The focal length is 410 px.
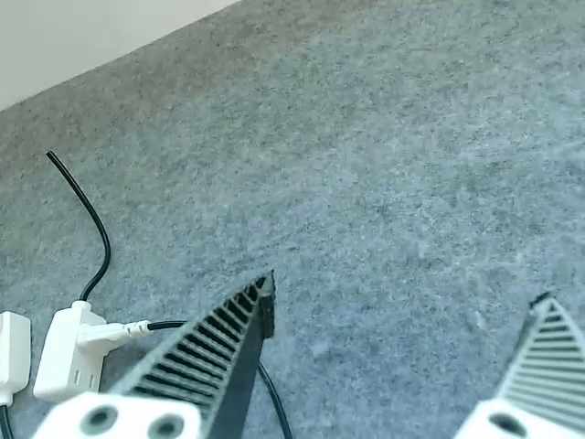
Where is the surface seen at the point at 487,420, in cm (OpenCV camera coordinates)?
(3.3, 3.4, 7.0)

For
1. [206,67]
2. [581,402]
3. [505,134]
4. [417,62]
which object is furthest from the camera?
[206,67]

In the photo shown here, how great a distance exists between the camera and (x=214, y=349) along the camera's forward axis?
0.096 metres

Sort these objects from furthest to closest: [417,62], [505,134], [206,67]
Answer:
[206,67], [417,62], [505,134]

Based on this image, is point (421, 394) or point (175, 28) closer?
point (421, 394)

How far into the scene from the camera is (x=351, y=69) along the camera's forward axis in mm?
325

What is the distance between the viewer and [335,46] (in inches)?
13.75

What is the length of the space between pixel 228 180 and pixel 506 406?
0.244m

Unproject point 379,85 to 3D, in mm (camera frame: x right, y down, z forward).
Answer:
(64, -100, 305)

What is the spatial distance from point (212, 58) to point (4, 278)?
0.840 feet

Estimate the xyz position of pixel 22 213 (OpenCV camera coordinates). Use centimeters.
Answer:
(-22.2, -0.6, 34.1)

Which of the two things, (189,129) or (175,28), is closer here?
(189,129)

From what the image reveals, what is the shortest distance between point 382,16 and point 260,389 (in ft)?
1.021

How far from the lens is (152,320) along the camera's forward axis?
244 millimetres

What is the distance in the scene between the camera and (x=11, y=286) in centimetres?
29.8

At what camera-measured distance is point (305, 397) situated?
0.644ft

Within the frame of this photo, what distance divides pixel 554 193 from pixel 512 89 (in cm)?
8.6

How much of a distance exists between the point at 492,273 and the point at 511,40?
0.185 m

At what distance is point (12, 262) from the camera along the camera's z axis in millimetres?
312

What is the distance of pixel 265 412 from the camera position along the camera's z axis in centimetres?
19.7

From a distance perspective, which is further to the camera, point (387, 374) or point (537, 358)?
point (387, 374)

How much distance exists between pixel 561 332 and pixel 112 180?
0.319 metres

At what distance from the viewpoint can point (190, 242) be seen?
27.0cm
